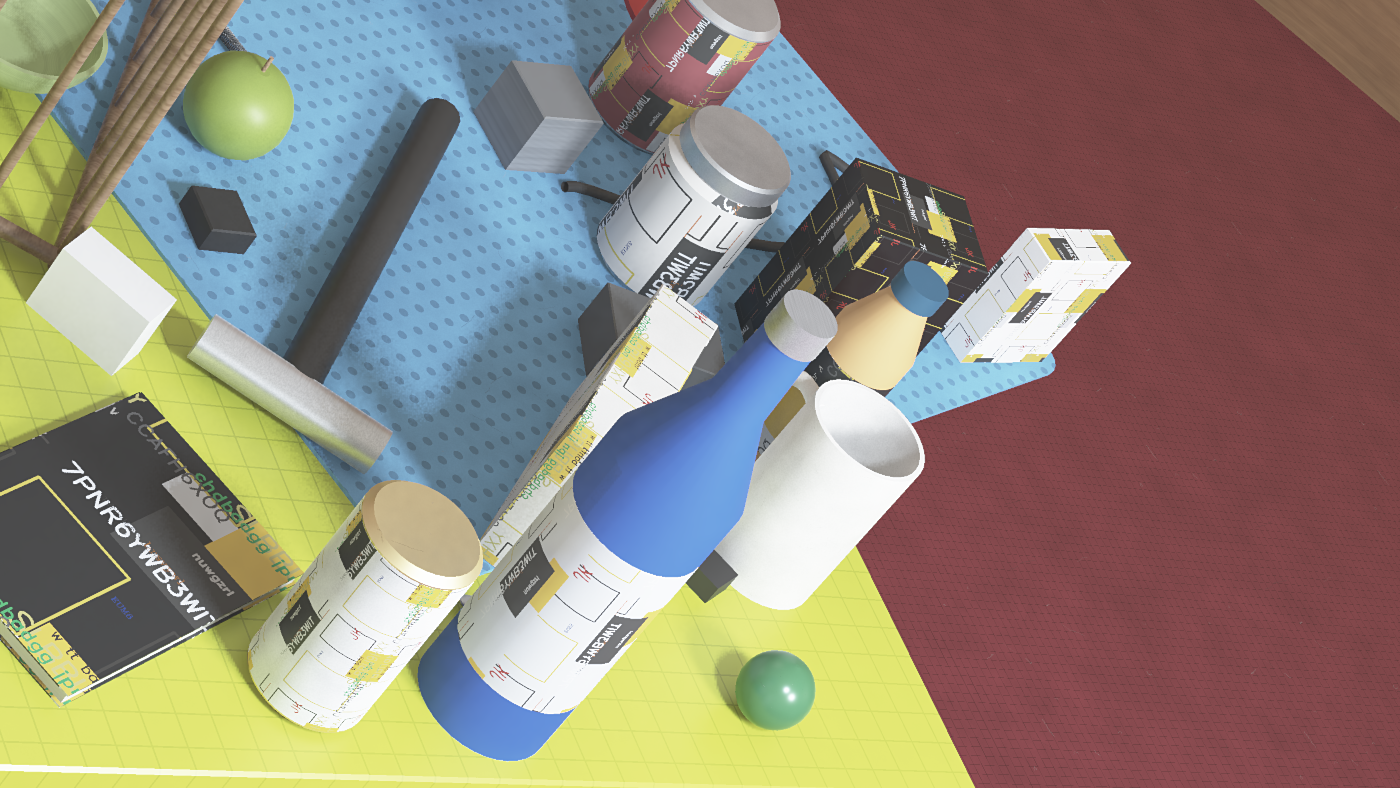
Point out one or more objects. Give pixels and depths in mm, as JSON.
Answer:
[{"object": "block", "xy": [538, 117], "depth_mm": 2368}, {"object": "mug", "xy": [819, 490], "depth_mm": 2201}]

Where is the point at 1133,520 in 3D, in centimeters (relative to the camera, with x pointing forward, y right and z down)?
(383.2, 40.7, 11.9)

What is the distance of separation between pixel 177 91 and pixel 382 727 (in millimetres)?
331

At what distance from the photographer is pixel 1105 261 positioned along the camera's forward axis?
2.513m

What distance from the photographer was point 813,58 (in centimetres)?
407.2

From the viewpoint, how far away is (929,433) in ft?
12.256

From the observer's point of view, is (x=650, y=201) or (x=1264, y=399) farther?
(x=1264, y=399)

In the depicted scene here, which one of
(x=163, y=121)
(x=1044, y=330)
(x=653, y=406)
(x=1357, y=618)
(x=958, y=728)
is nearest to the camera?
(x=653, y=406)

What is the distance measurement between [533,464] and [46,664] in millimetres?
360

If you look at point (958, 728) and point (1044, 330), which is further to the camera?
point (958, 728)

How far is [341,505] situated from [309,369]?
0.074 m

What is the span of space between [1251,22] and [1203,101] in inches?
9.43

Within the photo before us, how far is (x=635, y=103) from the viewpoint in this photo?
246.3cm

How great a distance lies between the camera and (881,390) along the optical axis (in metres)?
2.281

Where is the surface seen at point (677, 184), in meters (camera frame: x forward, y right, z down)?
(2.333, -0.013, -0.120)

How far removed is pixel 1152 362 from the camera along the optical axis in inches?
159.32

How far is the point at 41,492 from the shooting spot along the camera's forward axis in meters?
1.971

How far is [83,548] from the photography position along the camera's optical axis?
1.961 m
